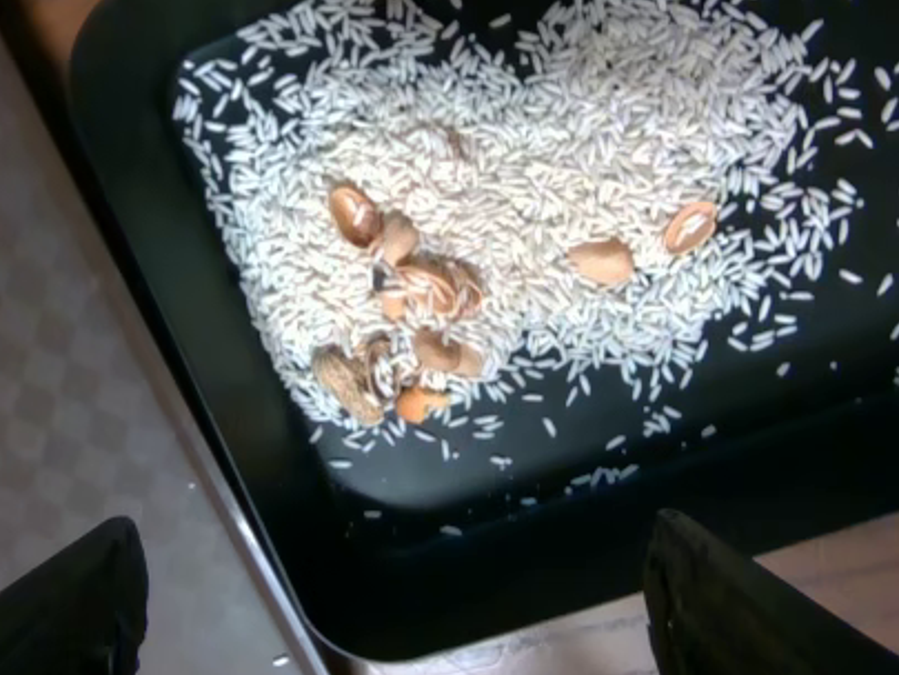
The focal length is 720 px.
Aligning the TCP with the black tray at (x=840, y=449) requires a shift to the right.
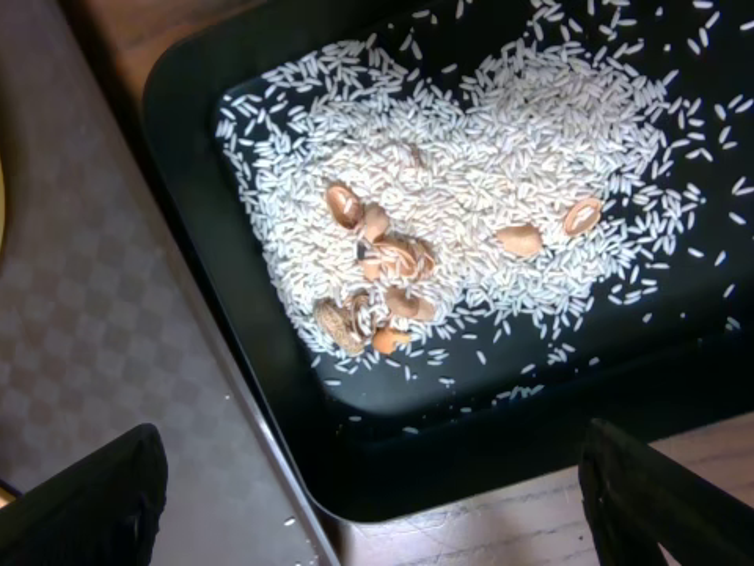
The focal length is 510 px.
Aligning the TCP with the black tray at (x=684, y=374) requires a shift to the right.
